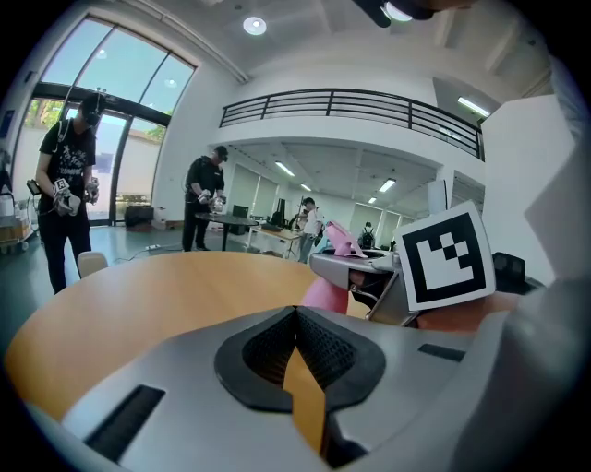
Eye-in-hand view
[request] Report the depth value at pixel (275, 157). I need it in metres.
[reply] 3.526 metres
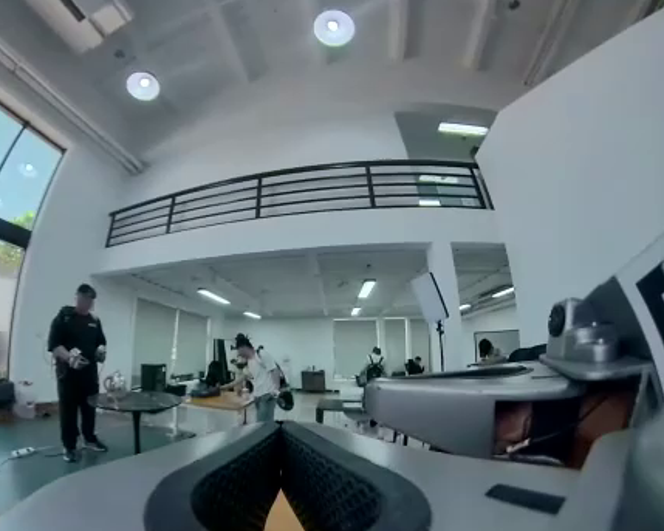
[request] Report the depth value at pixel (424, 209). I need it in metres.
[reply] 2.501 metres
